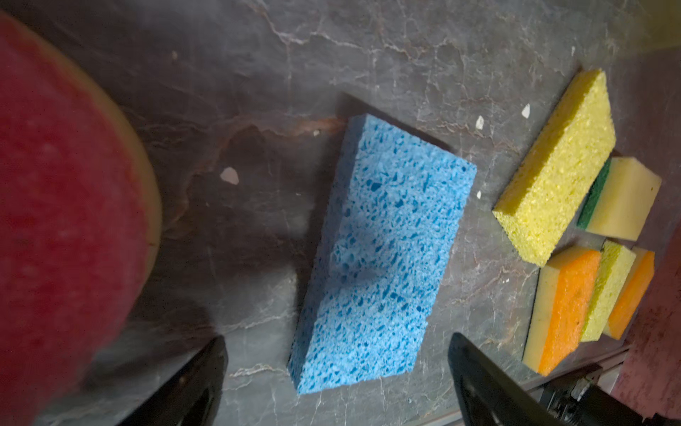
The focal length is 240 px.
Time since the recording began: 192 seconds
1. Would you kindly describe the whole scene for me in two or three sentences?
A blue rectangular sponge lies in the middle of a dark grey, veined surface, with the two dark gripper fingers visible at the bottom edge. To the right is a group of yellow, orange and green-sided sponges, and part of a rounded red object with a pale rim is on the left. A few small pale flecks are scattered on the surface.
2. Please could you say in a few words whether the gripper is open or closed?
The gripper is open.
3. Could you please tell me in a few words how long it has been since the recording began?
192 seconds
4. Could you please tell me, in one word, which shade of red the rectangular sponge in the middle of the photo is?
Blue
5. Must the end effector translate rightward to align with the round red sponge at column 66, row 206?
No.
